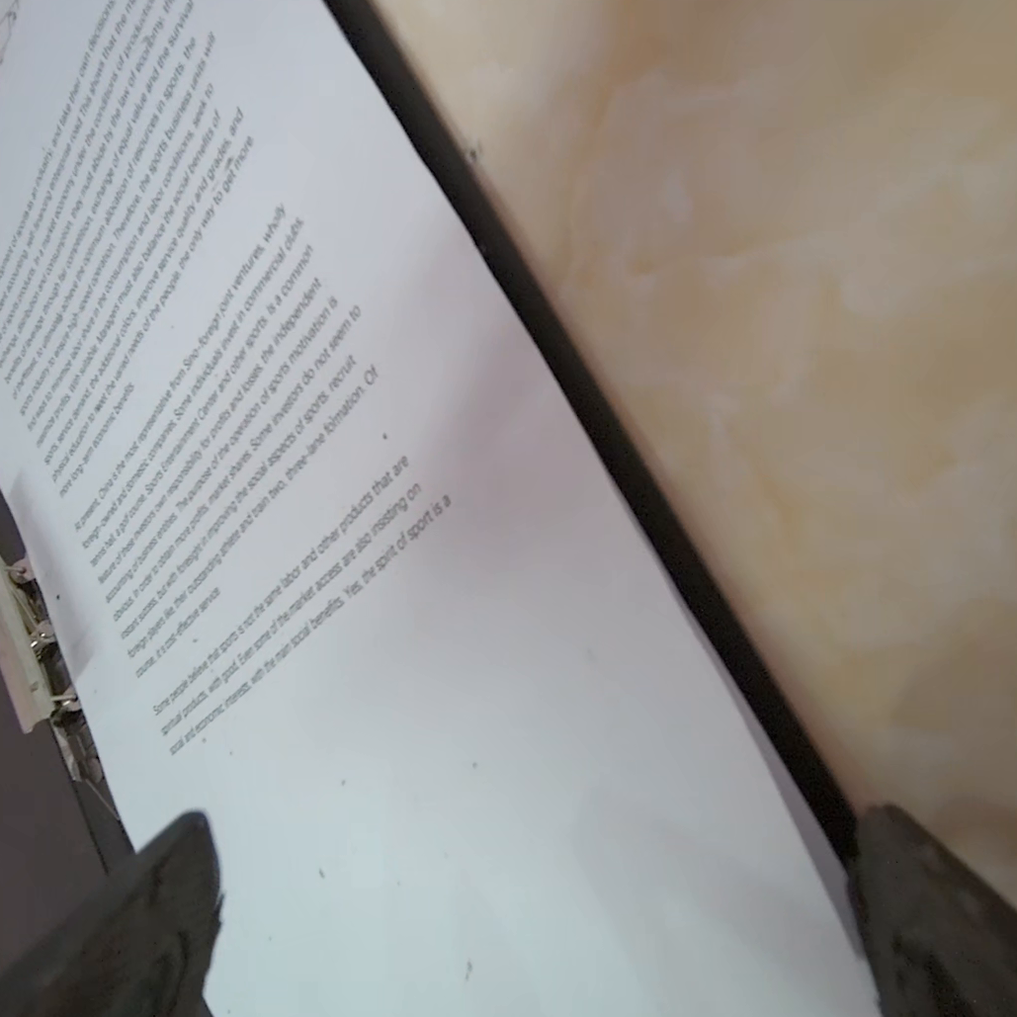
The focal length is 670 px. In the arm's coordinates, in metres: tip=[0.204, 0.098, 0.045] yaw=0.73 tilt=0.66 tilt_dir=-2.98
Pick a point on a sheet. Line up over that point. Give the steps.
Sheet: pixel (392, 658)
Going straight down, the gripper lands at: (630, 737)
Gap right in the image ~ -0.059 m
Gap up in the image ~ 0.002 m
Image right, in the arm's axes = (cos(yaw), sin(yaw)) = (cos(0.73), sin(0.73)) = (0.745, 0.667)
Image up, in the arm's axes = (-sin(yaw), cos(yaw)) = (-0.667, 0.745)
Move = gap right * image right + gap up * image up = -0.059 * (0.745, 0.667) + 0.002 * (-0.667, 0.745) = (-0.045, -0.038) m
Goal = tip + move = (0.204, 0.098) + (-0.045, -0.038) = (0.159, 0.060) m
Distance to move = sqrt((-0.045)**2 + (-0.038)**2) = 0.059 m
Lined up before the move (within 0.02 m)? 0.059 >= 0.02, so no
